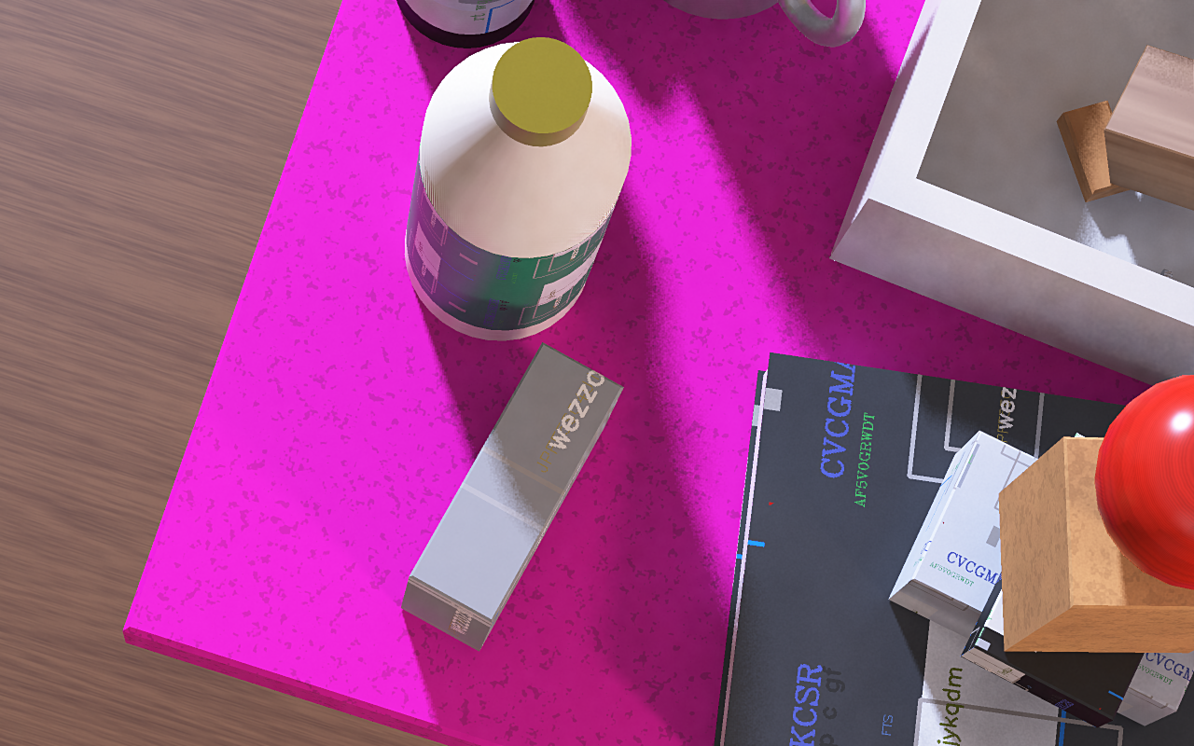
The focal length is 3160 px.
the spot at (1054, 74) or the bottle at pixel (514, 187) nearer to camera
bottle at pixel (514, 187)
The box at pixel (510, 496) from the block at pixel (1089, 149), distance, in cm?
25.7
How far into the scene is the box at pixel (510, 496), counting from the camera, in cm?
102.5
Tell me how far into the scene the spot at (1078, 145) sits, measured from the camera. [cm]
112.6
